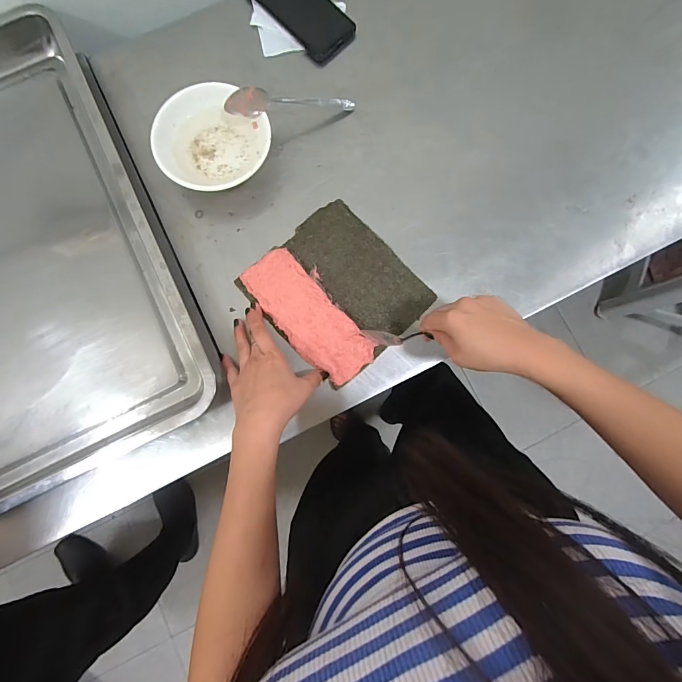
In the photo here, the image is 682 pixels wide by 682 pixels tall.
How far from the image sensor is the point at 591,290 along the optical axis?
1.301 metres

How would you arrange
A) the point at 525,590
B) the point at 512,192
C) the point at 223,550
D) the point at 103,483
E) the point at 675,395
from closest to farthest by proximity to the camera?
the point at 525,590, the point at 223,550, the point at 103,483, the point at 512,192, the point at 675,395

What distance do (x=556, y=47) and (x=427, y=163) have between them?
0.264 metres

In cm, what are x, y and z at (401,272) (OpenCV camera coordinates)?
(7.8, -9.1, 48.5)

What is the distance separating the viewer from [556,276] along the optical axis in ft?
1.604

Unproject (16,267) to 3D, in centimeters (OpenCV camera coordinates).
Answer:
(-45.1, -10.3, 50.9)

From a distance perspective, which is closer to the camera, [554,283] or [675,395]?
[554,283]

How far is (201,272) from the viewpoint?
0.482 meters

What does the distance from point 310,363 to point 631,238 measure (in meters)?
0.456

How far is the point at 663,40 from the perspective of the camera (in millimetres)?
517

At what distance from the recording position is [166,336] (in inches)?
18.65

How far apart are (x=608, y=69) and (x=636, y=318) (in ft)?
3.285

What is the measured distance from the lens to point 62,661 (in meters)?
0.648

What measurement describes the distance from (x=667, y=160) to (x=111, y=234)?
2.510 ft

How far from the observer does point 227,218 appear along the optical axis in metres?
0.492

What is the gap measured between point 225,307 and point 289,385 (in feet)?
0.487

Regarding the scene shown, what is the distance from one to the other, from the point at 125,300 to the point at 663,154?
2.474 feet

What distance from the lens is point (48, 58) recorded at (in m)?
0.498

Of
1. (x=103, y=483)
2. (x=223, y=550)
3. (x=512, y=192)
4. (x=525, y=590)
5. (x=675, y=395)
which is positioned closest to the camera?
(x=525, y=590)

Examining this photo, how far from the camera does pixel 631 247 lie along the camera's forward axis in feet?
1.623

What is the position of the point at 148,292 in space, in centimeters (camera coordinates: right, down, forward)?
(-25.1, -6.4, 48.2)

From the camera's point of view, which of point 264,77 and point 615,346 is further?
point 615,346
